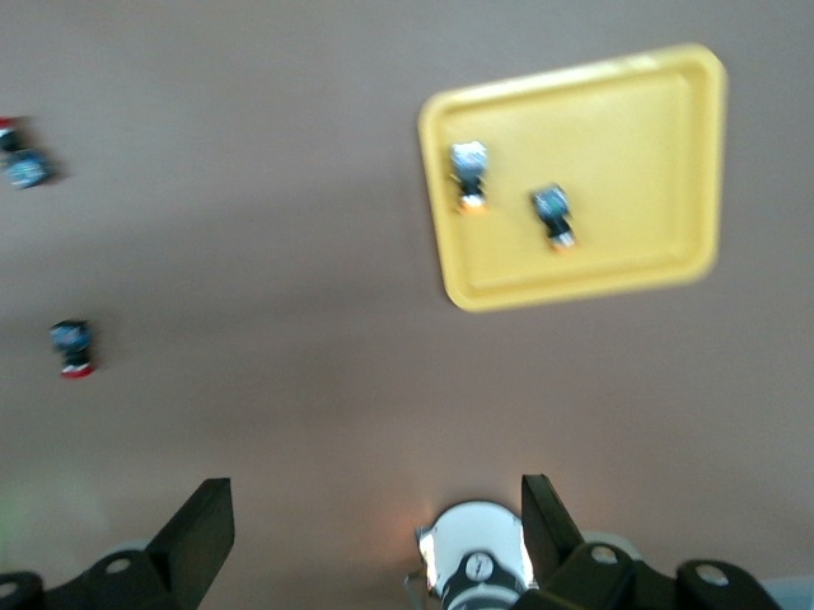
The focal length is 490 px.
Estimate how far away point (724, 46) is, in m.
0.541
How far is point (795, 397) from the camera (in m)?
0.697
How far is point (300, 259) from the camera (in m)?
0.648
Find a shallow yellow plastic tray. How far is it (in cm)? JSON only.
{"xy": [626, 130], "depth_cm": 57.7}
